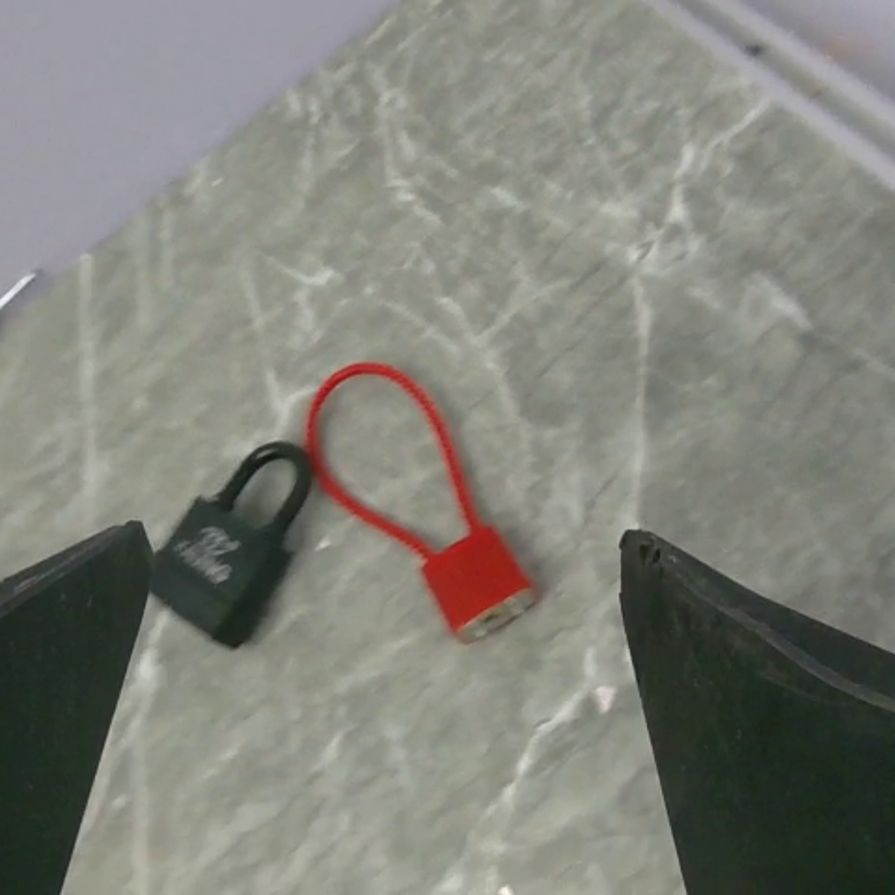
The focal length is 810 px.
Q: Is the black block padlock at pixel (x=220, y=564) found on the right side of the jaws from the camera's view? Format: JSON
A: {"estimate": false}
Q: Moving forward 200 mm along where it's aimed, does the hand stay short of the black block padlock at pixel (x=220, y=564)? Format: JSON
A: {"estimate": false}
